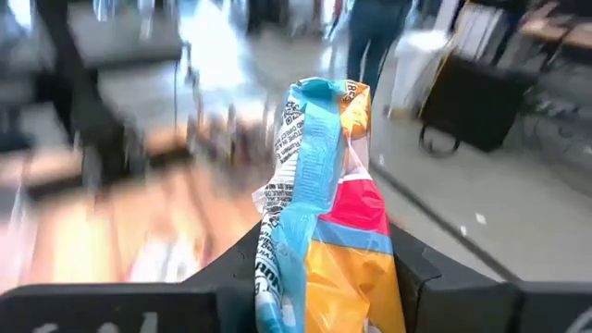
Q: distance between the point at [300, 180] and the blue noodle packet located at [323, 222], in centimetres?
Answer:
1.4 cm
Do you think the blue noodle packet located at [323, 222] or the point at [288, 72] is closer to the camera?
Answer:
the blue noodle packet located at [323, 222]
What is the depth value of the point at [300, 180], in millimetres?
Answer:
80 mm
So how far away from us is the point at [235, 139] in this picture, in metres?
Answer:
0.568 m
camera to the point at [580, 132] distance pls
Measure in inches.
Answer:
84.3 in
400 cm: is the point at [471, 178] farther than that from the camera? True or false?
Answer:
false
